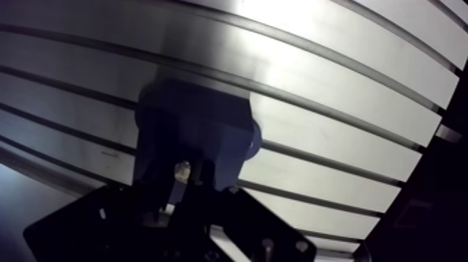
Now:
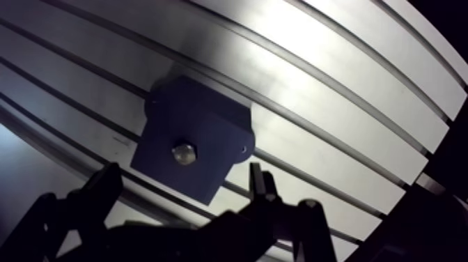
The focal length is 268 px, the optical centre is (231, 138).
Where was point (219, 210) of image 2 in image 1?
hidden
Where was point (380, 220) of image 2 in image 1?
[399, 188]
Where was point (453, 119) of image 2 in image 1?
[461, 68]
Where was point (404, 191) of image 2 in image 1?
[420, 155]
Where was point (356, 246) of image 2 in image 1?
[378, 218]
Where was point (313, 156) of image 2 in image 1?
[314, 133]
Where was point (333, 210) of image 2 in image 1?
[345, 187]
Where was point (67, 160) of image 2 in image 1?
[63, 183]
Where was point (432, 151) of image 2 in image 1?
[445, 107]
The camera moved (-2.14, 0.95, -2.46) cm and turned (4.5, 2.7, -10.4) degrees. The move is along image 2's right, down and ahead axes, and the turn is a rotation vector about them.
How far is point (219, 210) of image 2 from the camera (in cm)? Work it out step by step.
Same point in image 1: hidden, so can't triangulate
Estimated depth ≈ 30.7 cm
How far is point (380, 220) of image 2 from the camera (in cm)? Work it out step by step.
Same point in image 1: (399, 188)
Lens distortion: too large to triangulate
Estimated depth ≈ 30.0 cm
